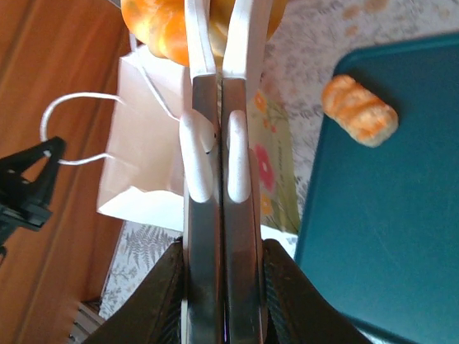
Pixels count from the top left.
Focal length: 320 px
To get the teal tray near (387, 247) more centred, should the arm rotate the camera a bit left? Answer: no
If a curtain were drawn across the photo starting from the right edge, would the yellow-orange pastry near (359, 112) be hidden before the centre is? Answer: yes
